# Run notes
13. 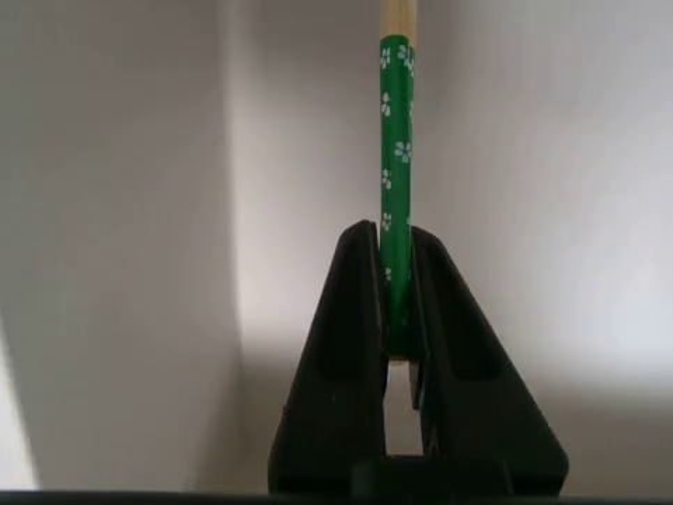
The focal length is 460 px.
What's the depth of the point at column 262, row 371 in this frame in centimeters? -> 25.2
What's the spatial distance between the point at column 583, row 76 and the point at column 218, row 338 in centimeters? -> 20.2
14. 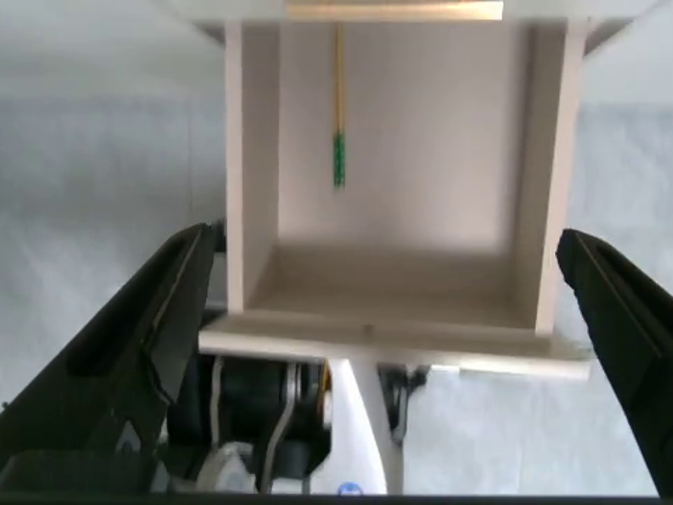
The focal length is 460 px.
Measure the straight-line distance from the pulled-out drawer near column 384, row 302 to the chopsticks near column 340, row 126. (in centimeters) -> 23.7
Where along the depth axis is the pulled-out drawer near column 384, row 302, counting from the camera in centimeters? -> 57.6
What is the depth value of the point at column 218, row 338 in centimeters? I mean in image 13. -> 22.1
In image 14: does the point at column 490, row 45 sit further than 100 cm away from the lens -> nope
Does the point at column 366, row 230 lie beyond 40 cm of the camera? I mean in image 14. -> yep
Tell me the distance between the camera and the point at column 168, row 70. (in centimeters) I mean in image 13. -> 15.8
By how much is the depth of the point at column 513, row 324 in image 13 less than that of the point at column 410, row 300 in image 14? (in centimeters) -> 35.8
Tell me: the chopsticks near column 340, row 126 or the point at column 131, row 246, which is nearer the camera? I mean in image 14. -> chopsticks near column 340, row 126
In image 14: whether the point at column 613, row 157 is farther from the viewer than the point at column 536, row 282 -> yep
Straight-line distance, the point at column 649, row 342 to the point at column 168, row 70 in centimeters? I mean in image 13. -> 24.4
